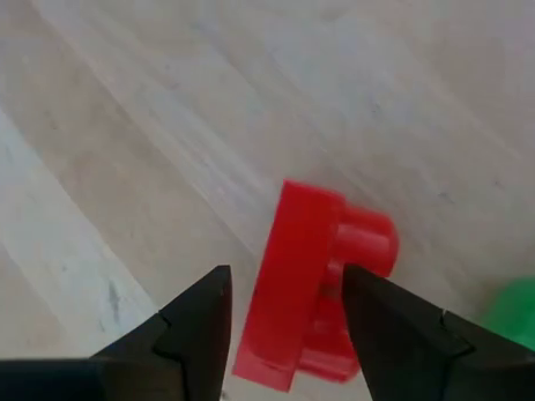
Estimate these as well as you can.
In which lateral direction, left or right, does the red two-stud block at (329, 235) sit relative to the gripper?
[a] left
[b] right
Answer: [b] right
